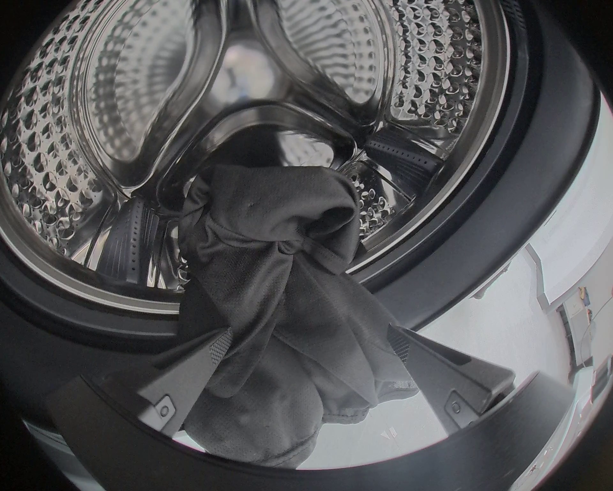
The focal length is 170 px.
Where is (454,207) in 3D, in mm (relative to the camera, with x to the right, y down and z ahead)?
(125, -32, 108)

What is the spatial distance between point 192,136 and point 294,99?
0.145 metres

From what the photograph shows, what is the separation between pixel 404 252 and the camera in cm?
13.9

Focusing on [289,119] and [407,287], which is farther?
[289,119]

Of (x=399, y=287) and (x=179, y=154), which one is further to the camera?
(x=179, y=154)

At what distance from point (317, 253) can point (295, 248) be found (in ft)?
0.055

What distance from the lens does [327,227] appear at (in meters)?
0.113

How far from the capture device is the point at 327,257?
0.121 metres

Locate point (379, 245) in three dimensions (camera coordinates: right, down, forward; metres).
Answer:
(0.073, 0.000, 0.157)

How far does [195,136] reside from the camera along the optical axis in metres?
0.165

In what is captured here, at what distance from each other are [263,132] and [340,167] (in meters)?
0.180

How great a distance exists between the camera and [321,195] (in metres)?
0.096

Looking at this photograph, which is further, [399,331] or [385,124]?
[385,124]

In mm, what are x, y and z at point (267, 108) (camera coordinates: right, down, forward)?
(-51, -181, 178)

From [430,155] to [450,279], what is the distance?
0.544ft

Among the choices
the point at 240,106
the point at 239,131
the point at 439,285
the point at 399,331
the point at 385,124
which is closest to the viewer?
the point at 399,331

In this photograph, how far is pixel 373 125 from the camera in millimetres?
264

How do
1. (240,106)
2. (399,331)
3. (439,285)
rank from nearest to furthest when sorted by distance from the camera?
(399,331) < (439,285) < (240,106)

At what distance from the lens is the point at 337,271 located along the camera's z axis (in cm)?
12.3

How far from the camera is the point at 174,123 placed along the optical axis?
0.140m

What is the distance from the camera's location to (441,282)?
11.4 centimetres

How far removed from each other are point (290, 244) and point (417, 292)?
11.5cm
